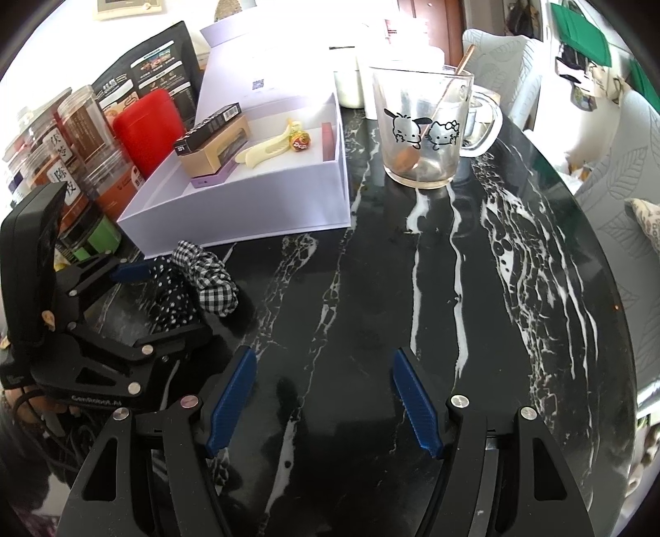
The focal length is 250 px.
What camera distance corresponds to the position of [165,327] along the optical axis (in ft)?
0.480

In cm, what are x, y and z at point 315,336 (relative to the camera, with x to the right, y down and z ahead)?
(-0.5, 3.2, 14.8)

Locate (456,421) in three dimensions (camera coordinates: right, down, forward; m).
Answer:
(0.043, 0.045, 0.065)

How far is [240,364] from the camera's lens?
99 mm

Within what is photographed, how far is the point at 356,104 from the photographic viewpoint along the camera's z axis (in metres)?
0.348

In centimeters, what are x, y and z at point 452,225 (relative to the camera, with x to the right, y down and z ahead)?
(10.0, -4.4, 17.8)

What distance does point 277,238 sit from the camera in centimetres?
20.2

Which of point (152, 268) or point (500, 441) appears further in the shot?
point (152, 268)

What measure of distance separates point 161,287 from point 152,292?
0.164 feet

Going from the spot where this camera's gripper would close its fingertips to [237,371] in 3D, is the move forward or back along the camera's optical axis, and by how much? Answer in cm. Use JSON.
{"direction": "back", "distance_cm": 3.5}

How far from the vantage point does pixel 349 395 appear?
0.125 meters

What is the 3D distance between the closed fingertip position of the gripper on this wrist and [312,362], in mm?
16

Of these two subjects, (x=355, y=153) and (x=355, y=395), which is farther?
(x=355, y=153)

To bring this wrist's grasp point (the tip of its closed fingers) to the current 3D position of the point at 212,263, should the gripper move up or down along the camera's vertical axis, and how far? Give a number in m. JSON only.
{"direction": "up", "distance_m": 0.049}

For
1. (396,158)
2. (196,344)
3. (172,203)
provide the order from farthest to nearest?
(396,158) > (172,203) > (196,344)

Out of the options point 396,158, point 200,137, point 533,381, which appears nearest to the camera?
point 533,381

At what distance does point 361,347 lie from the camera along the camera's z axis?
0.139 metres

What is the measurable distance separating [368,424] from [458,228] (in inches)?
6.01

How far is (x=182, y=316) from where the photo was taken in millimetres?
154

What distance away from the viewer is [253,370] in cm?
11.1

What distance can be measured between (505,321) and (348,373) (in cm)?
10.2

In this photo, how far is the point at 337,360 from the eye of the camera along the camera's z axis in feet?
0.451

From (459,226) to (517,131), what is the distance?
303mm

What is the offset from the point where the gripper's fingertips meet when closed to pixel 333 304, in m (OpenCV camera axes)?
(0.005, -0.022, 0.029)

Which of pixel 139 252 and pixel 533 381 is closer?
pixel 533 381

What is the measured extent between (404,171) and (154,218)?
0.225m
